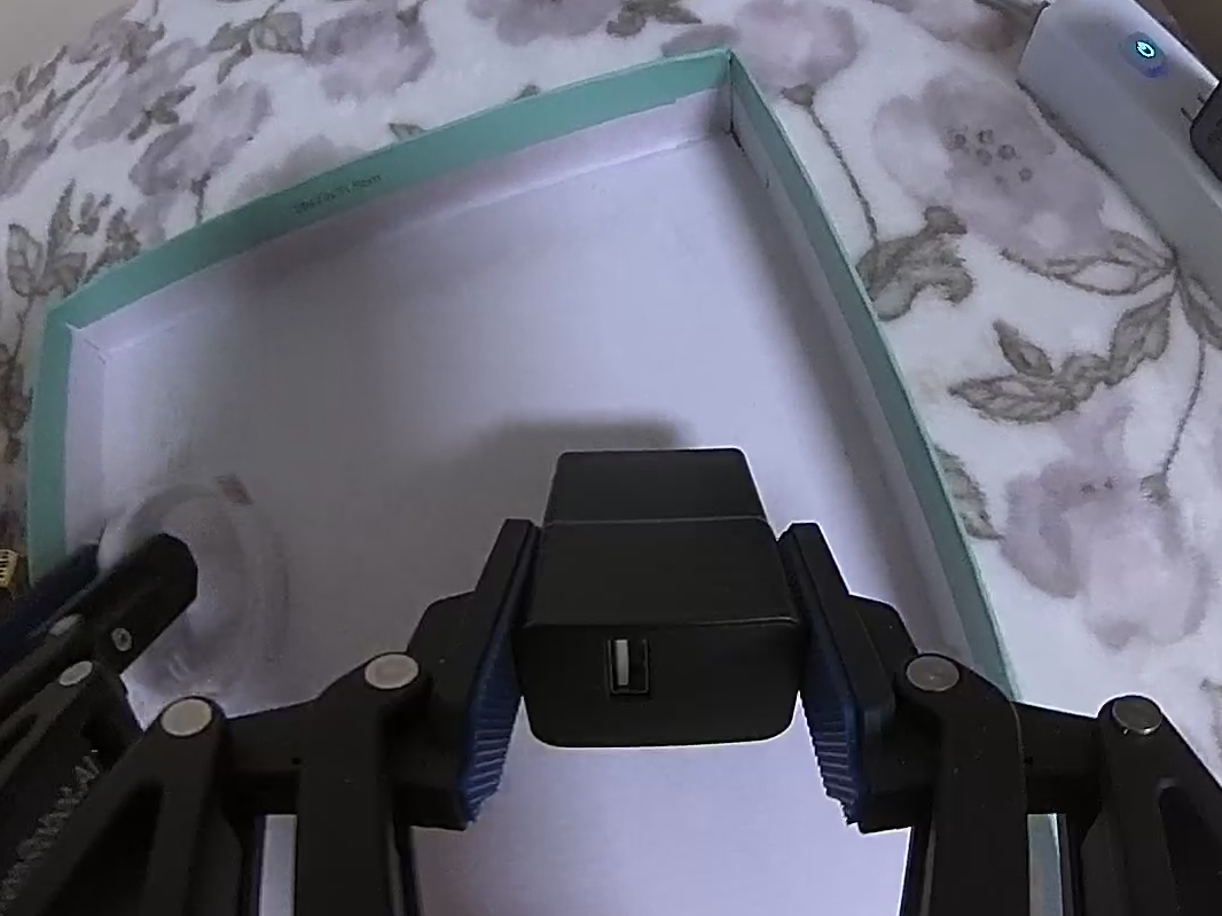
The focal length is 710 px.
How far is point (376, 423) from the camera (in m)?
0.17
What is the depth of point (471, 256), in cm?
19.1
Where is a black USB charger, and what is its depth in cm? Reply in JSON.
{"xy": [658, 636], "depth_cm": 9.1}
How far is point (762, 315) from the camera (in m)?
0.18
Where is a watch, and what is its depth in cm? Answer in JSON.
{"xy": [234, 545], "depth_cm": 15.7}
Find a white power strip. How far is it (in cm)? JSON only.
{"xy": [1168, 143], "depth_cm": 16.2}
